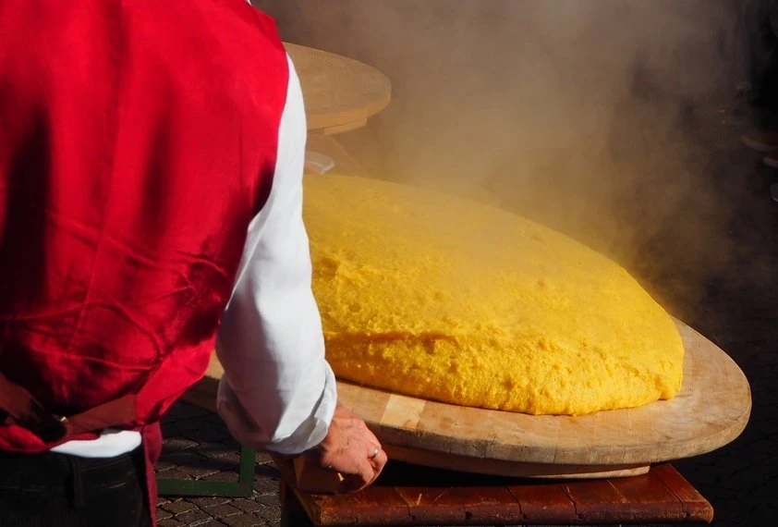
In the real world, how long is the white shirt sleeve at (277, 318)? Use meters.
Answer:
0.48 m.
I want to know how far the yellow polenta mound at (479, 306) is from the camera. Use meters.
Answer:
2.25 m.
how far away is the round wooden table in background at (337, 90) from the camera in this shot
Use meters.
Answer:
3.53 m.
Which is farther away in this picture, the white shirt sleeve at (277, 318) or the wooden table at (495, 502)?
Answer:
The wooden table.
